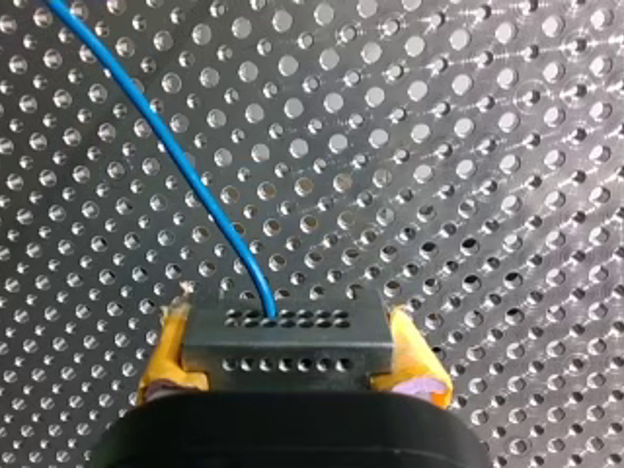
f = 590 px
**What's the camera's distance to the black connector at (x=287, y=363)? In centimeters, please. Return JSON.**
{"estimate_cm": 11.5}

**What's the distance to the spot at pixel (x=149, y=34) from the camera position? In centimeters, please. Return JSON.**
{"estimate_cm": 29.0}

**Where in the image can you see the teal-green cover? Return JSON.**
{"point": null}

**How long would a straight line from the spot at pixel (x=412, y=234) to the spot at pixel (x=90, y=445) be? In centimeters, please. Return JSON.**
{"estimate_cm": 24.3}

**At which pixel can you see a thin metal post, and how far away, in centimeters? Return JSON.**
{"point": null, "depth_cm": null}

